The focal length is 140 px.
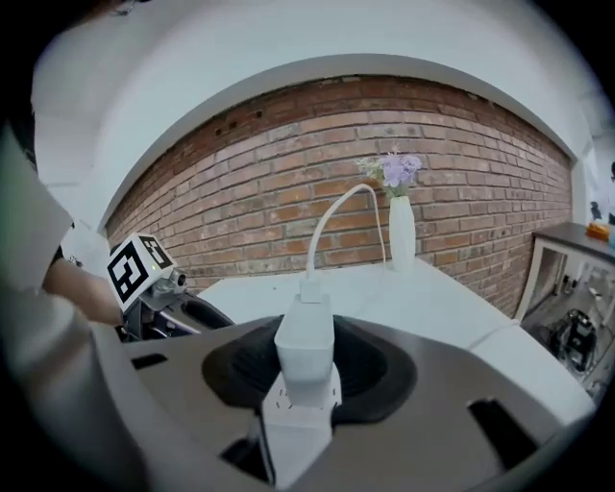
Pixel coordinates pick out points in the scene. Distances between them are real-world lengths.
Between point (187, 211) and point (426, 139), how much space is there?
105.1 centimetres

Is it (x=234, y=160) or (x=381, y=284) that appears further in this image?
(x=234, y=160)

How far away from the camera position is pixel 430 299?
24.0 centimetres

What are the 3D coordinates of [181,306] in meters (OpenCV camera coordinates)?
(-0.173, 0.082, 0.151)

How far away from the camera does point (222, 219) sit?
552 mm

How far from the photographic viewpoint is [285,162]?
0.466 meters

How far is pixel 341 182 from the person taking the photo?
0.452 meters

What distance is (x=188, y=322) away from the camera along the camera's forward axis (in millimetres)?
134

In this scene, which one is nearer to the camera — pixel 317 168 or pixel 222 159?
pixel 317 168

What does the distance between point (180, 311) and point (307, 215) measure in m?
0.430

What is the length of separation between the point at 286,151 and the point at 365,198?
318 millimetres

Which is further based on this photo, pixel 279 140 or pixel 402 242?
pixel 279 140

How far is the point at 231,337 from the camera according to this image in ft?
0.209

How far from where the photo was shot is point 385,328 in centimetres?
7.5

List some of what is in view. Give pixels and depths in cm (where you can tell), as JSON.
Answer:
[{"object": "strip", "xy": [294, 431]}, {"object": "white charger", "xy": [306, 339], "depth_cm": 7.5}]

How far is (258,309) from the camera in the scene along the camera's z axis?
1.104 ft

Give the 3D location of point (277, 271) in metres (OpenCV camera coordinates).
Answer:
(-0.123, 0.101, 0.558)

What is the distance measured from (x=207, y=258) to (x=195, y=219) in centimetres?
19.4
